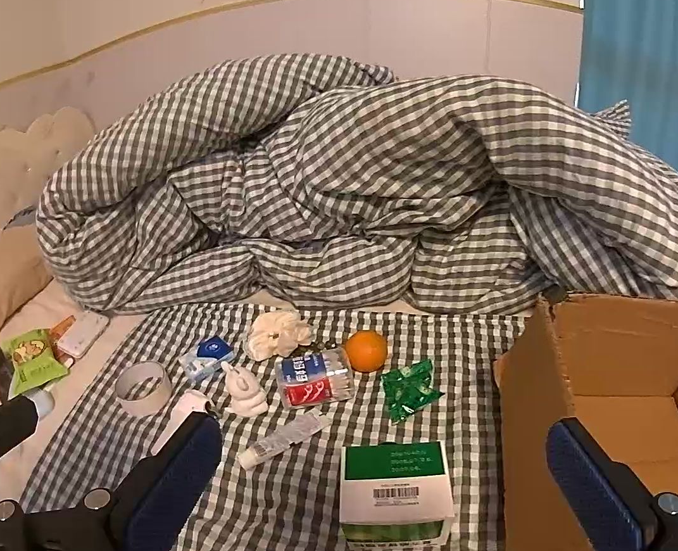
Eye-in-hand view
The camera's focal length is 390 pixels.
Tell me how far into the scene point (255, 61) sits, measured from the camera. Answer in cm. 56.0
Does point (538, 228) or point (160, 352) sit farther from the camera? point (160, 352)
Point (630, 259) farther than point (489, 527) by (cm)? 4.6
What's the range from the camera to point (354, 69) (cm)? 60.6
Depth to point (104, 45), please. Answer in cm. 123.4
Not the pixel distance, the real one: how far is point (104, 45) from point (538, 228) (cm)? 176.4
